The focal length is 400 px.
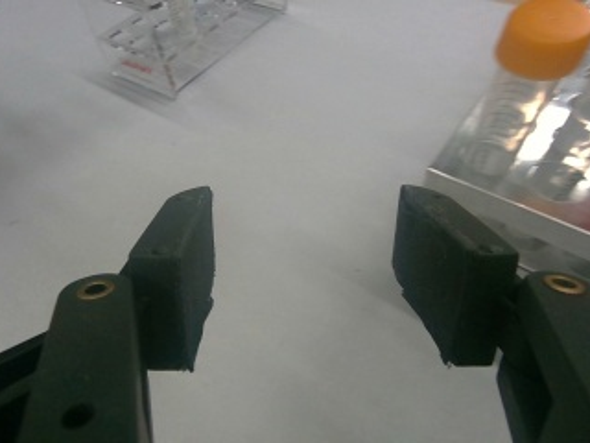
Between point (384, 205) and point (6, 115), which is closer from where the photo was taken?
point (384, 205)

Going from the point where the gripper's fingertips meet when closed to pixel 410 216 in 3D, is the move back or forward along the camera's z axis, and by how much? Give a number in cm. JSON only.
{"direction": "back", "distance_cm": 1.7}

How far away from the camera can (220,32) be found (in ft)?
1.088

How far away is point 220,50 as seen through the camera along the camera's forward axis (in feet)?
1.099

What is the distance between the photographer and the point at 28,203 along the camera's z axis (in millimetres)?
249

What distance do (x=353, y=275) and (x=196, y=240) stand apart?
0.133m

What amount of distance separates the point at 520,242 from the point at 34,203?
270 mm

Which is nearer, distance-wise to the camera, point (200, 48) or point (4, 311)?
point (4, 311)

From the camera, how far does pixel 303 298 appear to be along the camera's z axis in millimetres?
200

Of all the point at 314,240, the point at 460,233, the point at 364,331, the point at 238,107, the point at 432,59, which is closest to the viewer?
the point at 460,233

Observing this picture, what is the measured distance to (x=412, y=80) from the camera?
0.303 m

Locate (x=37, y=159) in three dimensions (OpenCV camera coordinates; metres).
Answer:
(-0.183, -0.044, 0.275)

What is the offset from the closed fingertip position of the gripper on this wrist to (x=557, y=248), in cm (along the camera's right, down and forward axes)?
(8.6, 0.3, 2.7)

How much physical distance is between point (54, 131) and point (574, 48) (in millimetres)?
315

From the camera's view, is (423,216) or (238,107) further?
(238,107)

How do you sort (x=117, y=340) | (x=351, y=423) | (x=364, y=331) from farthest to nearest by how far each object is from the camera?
(x=364, y=331), (x=351, y=423), (x=117, y=340)

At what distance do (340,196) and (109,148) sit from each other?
166 millimetres

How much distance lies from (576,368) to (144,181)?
0.808 feet

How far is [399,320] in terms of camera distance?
19.1 cm

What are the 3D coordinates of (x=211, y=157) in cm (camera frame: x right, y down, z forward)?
(-5.6, -4.2, 26.6)

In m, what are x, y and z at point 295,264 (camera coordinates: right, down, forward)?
(0.000, 0.023, 0.212)

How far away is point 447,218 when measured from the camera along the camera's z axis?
0.282ft

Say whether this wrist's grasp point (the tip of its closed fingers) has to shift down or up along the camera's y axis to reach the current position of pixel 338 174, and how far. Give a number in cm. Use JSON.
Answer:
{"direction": "up", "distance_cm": 3.6}

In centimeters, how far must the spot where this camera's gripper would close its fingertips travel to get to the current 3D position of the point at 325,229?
11.2

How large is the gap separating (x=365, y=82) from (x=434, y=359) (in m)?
0.209

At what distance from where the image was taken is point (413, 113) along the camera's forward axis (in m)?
0.279

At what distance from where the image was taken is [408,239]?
0.096 meters
